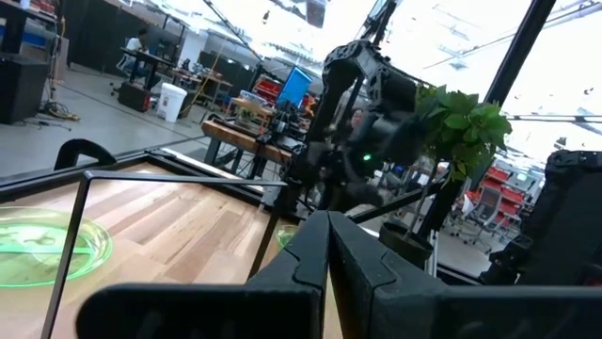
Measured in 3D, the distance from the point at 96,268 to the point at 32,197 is 19 centimetres.
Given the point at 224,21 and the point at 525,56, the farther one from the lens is the point at 224,21.
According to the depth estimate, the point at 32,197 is 45 centimetres from the camera.
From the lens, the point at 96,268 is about 37 centimetres away.
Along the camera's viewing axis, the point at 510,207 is 454 centimetres out.
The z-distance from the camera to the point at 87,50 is 506 centimetres.
